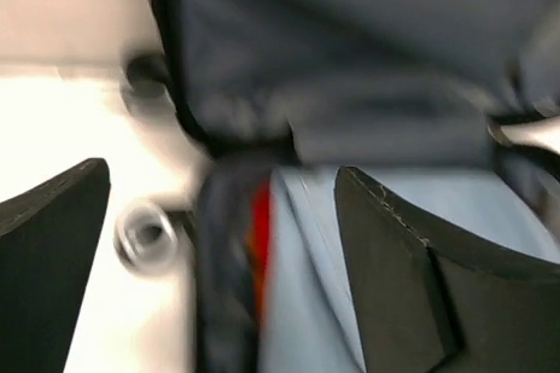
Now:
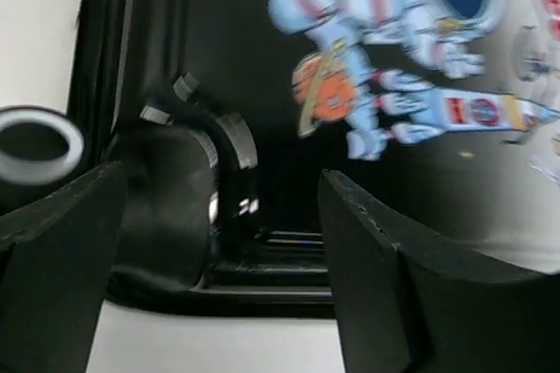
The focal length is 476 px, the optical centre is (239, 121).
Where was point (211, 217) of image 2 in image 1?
out of view
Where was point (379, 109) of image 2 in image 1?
out of view
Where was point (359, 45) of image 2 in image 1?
out of view
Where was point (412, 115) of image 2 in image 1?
out of view
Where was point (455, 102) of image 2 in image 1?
out of view
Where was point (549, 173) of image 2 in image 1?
out of view
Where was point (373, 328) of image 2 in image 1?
on the gripper
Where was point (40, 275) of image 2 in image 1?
on the gripper
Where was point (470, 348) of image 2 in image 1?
on the gripper
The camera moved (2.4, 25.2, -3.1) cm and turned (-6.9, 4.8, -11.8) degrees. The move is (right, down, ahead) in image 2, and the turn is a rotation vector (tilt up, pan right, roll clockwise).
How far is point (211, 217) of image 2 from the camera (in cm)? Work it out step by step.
Match in image 1: out of view, so can't triangulate
Estimated depth ≈ 22.4 cm
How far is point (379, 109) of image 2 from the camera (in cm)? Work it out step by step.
Match in image 1: out of view, so can't triangulate
Estimated depth ≈ 27.1 cm
